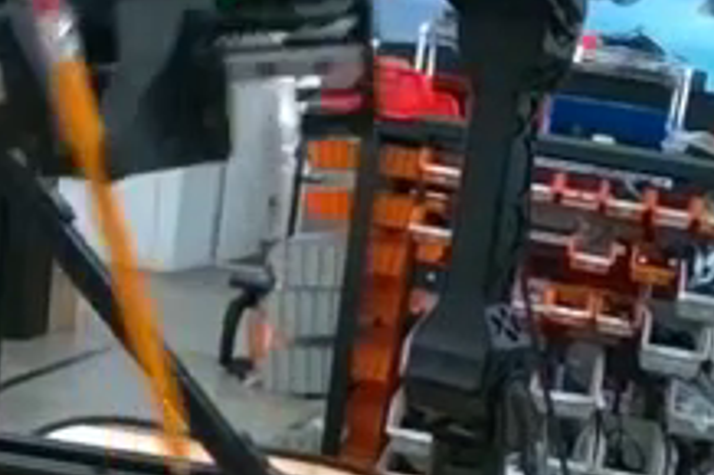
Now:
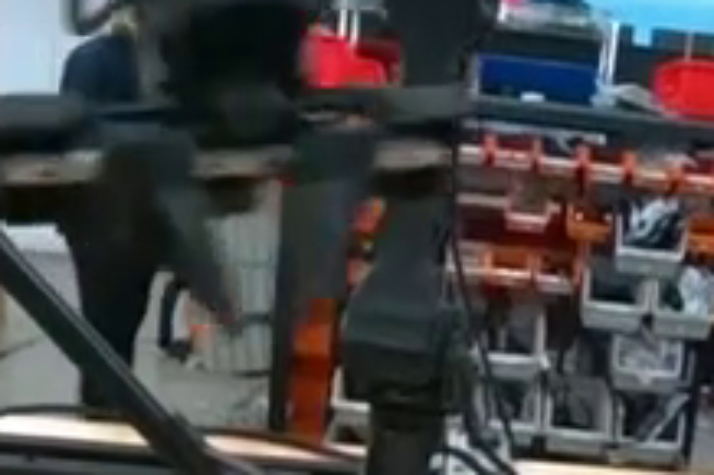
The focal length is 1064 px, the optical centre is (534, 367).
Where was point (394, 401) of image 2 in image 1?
[456, 434]
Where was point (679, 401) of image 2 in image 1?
out of view
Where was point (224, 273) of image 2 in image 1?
moved
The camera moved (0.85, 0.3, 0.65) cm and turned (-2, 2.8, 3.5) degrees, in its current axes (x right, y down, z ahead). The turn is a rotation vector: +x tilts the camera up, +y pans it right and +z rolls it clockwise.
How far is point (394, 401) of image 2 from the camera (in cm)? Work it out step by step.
Match in image 1: (456, 434)
Lens distortion: small
With the camera's turn undone = (456, 434) rotated by (2, -2.8, -3.5) degrees = (407, 403)
Shift in x = 407 − 394 = 13 px
Pixels from centre = 407 − 534 = -127 px
Depth = (focal length × move right − pixels from centre × move ahead) / shift = (1064 × 0.85 − (-127) × 0.65) / 13 = (904.4 − (-82.55)) / 13 = 986.95 / 13 = 75.9 cm
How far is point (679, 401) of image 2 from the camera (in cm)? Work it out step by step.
Match in image 1: out of view, so can't triangulate
Depth ≈ 237.3 cm
